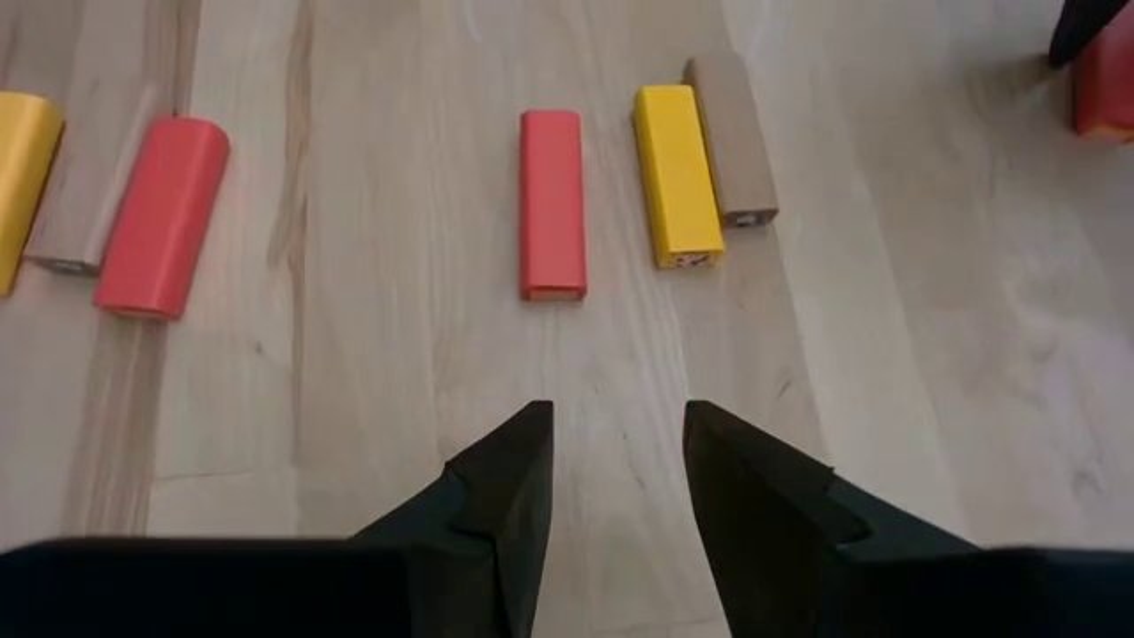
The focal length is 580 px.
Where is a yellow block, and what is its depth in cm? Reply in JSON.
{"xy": [677, 176], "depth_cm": 22.3}
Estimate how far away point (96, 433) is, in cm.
19.2
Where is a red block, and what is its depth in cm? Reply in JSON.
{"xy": [551, 178], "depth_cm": 21.9}
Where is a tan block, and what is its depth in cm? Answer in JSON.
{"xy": [730, 139], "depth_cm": 23.1}
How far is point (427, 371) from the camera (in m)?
0.208
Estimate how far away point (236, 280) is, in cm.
21.2
